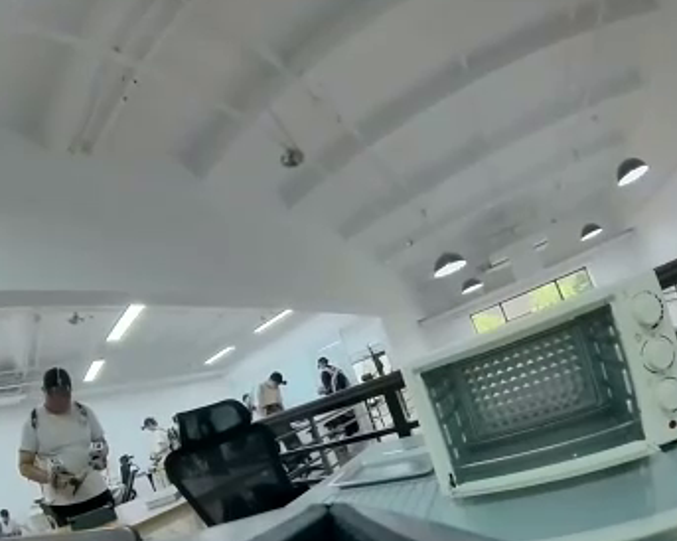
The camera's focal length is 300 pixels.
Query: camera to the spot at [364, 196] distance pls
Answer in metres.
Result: ~4.475 m
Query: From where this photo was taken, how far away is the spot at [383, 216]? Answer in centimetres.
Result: ~480.8 cm
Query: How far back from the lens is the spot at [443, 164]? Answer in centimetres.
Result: ~428.7 cm
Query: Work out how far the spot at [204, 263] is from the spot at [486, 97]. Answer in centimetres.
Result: ~373.8 cm
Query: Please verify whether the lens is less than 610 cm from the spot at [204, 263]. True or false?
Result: true
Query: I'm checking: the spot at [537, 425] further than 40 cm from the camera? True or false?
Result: true
